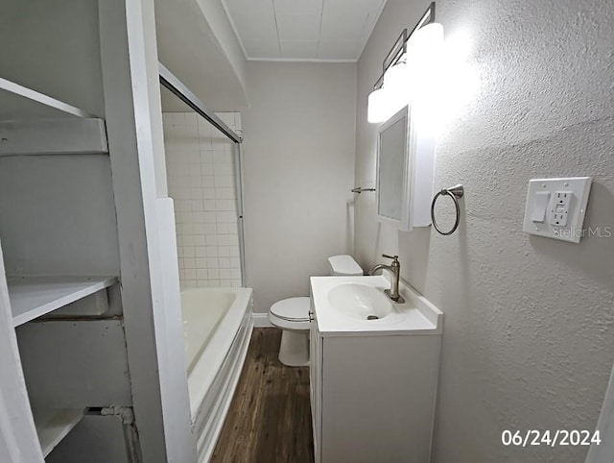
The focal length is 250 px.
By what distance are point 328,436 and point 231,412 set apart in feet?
2.57

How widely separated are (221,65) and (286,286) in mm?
1807

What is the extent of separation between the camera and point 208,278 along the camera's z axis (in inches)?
95.7

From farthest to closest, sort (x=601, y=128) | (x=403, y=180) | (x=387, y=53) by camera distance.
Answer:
(x=387, y=53), (x=403, y=180), (x=601, y=128)

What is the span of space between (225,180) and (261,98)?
30.4 inches

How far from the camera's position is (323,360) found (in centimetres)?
96

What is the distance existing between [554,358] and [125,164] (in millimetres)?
1065

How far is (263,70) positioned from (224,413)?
98.4 inches

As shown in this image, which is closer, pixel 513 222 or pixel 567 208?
pixel 567 208

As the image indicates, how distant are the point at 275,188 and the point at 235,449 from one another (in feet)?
5.94

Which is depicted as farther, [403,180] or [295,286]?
[295,286]

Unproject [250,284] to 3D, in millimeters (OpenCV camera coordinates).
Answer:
(-539, 511, 2418)

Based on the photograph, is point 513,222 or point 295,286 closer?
point 513,222

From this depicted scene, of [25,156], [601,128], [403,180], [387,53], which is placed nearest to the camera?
[601,128]

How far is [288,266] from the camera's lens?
2.39 m

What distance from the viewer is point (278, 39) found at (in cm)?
186

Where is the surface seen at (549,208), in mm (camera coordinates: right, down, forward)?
(508, -47, 528)

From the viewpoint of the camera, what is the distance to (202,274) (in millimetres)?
2432

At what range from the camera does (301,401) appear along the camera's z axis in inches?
62.7

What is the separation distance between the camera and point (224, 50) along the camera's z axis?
4.71 feet

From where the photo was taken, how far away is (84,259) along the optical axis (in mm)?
641

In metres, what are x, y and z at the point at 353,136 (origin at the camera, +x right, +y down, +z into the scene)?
(0.42, -0.85, 2.27)

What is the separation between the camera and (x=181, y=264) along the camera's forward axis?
7.95 feet
